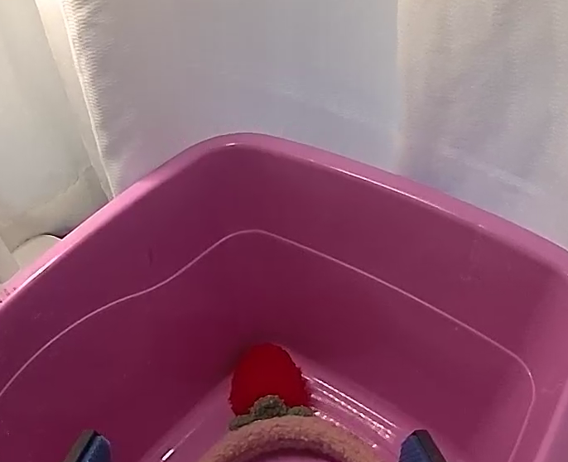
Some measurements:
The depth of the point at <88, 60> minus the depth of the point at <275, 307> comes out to -5.5in.
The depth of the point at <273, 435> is 12.8in.
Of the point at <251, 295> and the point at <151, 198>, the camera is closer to the point at <151, 198>.
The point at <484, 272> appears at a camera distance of 9.4in.
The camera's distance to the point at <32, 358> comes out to 9.8in.
